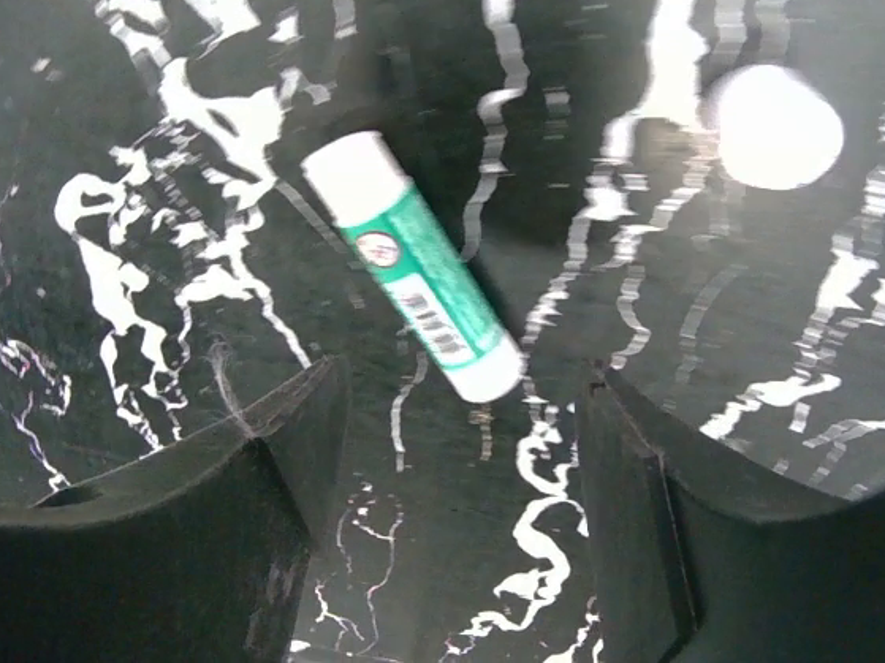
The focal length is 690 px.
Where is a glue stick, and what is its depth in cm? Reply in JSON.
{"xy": [387, 223], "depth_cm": 15.6}
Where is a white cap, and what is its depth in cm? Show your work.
Location: (360, 181)
Opposite edges: (333, 141), (379, 213)
Apparent size = √((379 - 333)² + (213 - 141)²) = 85 px
Real size ≈ 1.9 cm
Depth = focal length · real size / apparent size = 690 · 1.9 / 85 = 15.4 cm
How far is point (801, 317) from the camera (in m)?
0.18
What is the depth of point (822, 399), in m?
0.20
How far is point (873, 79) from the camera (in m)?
0.15
